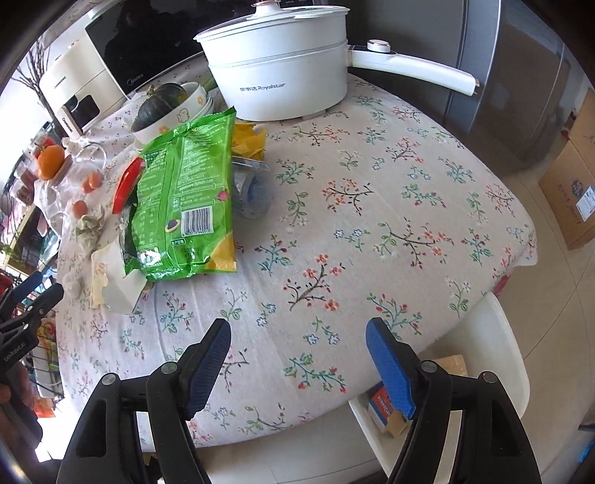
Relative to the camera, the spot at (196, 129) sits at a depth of 20.7 cm.
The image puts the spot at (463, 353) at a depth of 28.6 cm.
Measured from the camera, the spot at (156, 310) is 22.2 cm away.
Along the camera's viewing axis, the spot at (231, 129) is 20.0 cm out.
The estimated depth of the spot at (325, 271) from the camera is 21.0 cm.
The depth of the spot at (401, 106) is 29.5 cm.
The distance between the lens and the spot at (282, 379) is 17.7 cm.
